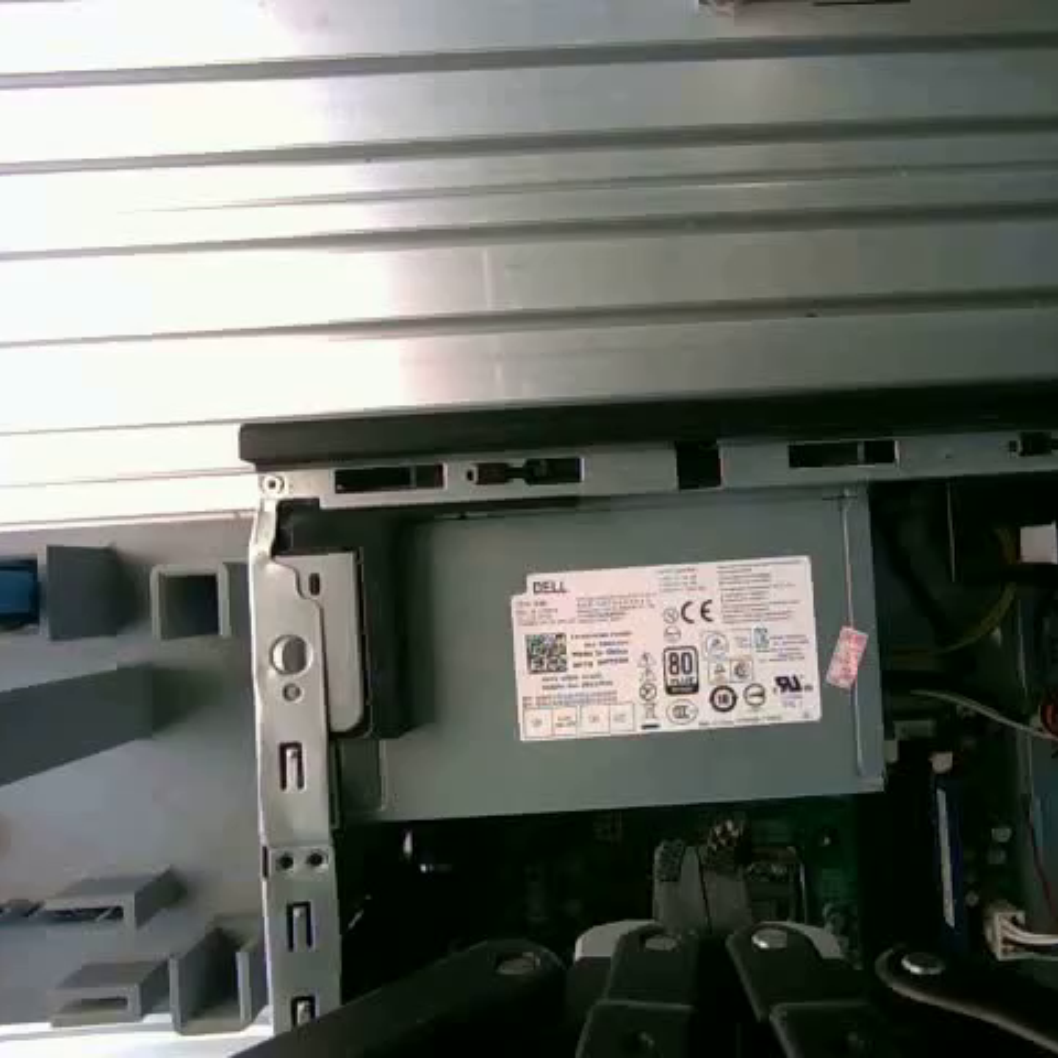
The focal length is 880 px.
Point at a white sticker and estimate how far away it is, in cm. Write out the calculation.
Location: (702, 644)
Edge pixels: (517, 658), (814, 639)
Size in pixels = sqrt((814 - 517)^2 + (658 - 639)^2) = 298 px
Physical size: about 7.6 cm
Distance = focal length * physical size / size in pixels = 880 * 7.6 / 298 = 22.4 cm
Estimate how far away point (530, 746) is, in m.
0.221
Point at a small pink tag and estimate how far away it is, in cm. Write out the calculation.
Location: (854, 640)
Edge pixels: (837, 687), (856, 631)
Size in pixels = sqrt((856 - 837)^2 + (687 - 631)^2) = 59 px
Physical size: about 1.5 cm
Distance = focal length * physical size / size in pixels = 880 * 1.5 / 59 = 22.4 cm
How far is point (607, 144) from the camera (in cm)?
38.7
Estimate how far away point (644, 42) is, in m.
0.388
